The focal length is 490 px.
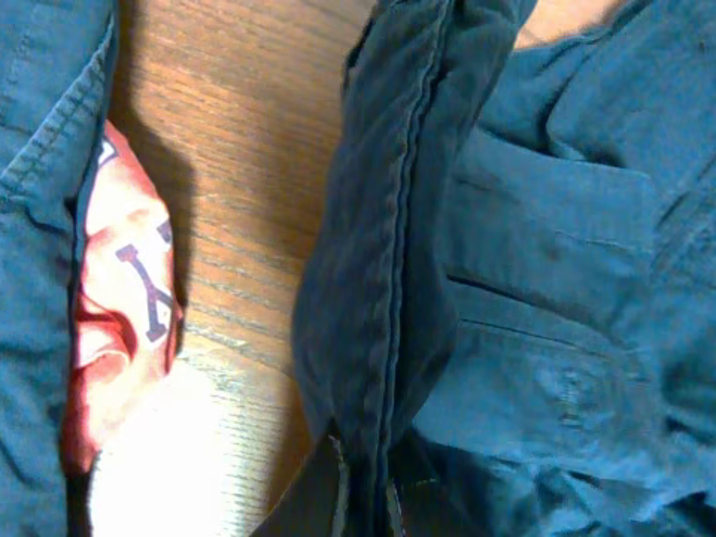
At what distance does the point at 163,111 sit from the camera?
0.231m

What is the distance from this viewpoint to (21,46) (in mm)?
179

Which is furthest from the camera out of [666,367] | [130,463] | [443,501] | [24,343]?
[666,367]

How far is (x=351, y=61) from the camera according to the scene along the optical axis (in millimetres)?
247

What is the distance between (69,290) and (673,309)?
30.8 cm

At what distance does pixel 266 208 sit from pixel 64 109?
0.304ft

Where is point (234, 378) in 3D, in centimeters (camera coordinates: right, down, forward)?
(-5.9, 5.3, 23.6)

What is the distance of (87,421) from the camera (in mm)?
196

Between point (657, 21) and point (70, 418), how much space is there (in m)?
0.369

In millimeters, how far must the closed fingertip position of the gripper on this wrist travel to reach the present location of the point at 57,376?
137

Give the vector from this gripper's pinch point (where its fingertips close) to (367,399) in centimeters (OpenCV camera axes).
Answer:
(0.1, -0.9, -0.4)

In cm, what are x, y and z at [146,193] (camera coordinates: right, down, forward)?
(-8.4, -3.0, 19.4)

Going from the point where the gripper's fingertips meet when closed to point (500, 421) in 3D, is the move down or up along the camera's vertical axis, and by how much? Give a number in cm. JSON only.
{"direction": "down", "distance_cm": 4.1}

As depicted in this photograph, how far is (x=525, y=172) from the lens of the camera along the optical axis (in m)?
0.256

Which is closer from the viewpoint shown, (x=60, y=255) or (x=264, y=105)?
(x=60, y=255)

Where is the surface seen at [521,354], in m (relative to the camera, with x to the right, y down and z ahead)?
(0.083, 0.043, 0.243)

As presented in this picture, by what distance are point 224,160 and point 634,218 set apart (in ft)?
0.739

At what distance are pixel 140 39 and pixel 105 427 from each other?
6.96 inches

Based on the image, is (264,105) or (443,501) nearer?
(443,501)

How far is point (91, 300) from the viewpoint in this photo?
7.57 inches

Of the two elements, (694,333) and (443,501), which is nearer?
(443,501)

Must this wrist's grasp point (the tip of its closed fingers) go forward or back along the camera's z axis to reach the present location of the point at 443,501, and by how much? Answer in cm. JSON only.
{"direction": "back", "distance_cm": 3.2}

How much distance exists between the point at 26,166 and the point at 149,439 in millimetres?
130

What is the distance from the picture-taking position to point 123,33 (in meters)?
0.227

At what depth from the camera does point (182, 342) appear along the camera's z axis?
231 millimetres

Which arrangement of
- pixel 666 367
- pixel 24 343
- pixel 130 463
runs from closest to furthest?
pixel 24 343
pixel 130 463
pixel 666 367

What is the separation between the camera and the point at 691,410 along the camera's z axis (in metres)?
0.266
